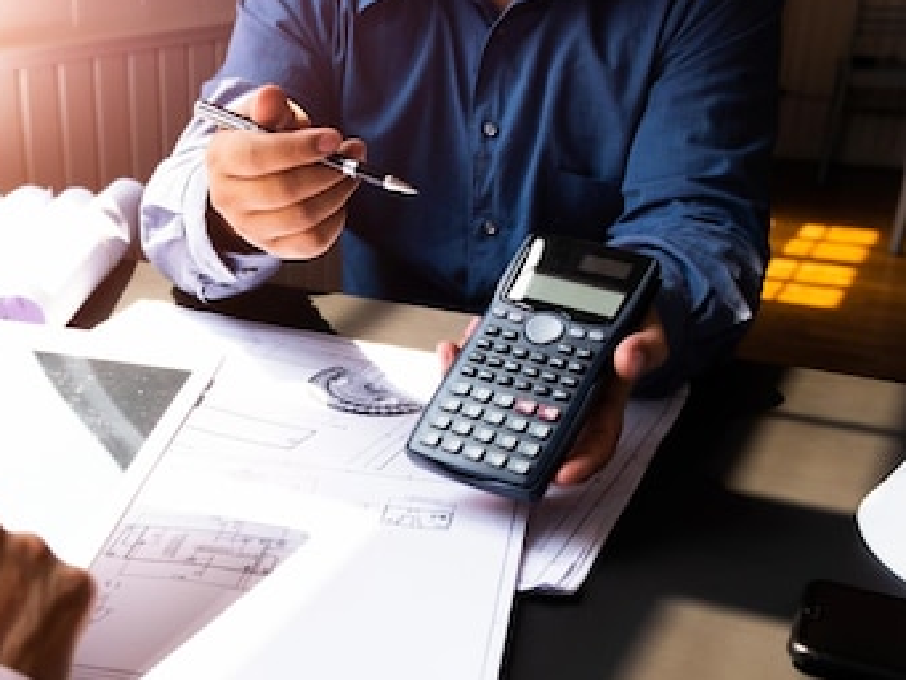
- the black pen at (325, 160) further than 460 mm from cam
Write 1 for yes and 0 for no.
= 1
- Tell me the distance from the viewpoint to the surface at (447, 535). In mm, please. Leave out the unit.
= 598
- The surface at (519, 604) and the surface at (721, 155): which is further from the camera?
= surface at (721, 155)
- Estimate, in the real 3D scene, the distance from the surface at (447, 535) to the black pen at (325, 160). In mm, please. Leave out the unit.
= 242
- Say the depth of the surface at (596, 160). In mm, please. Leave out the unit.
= 936
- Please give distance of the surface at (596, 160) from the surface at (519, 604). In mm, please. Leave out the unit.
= 462
